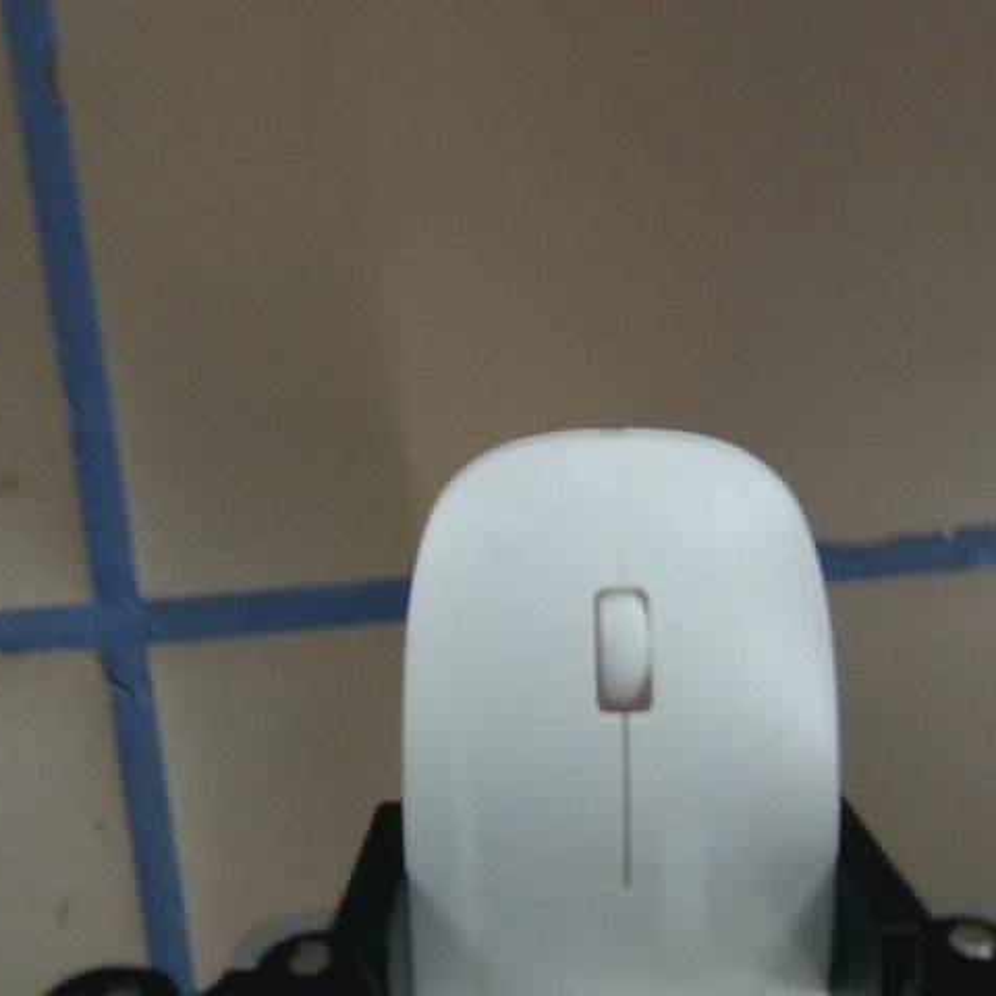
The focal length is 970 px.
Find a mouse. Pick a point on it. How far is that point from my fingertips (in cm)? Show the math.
Where the fingertips would meet: pixel (608, 845), depth ≈ 16.0 cm
Mouse: pixel (623, 694), depth ≈ 13.3 cm
Ahead = object depth − fingertip depth = 13.3 − 16.0 = -2.7 cm
Right of the fingertips ≈ 0.0 cm
Down from the fingertips ≈ -3.1 cm
Total distance = √(ahead² + right² + down²) = √((-2.7)² + 0.0² + (-3.1)²) = 4.1 cm
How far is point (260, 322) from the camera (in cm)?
21.5
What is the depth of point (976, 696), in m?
0.232
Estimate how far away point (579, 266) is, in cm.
21.7
